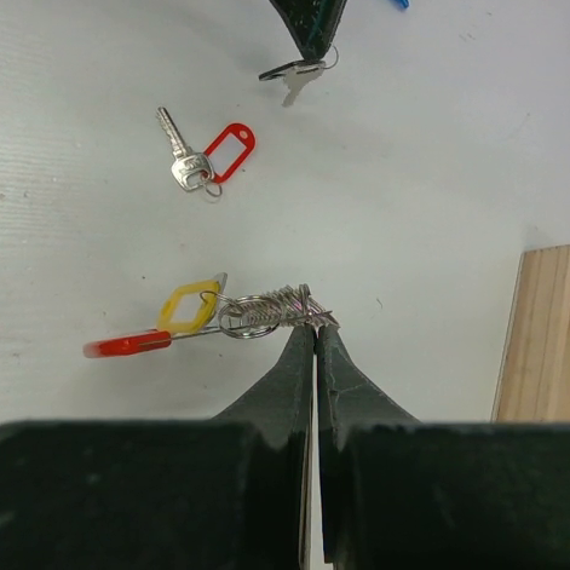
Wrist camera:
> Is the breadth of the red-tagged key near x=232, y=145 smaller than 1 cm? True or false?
false
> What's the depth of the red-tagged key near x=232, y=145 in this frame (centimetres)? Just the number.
30.8
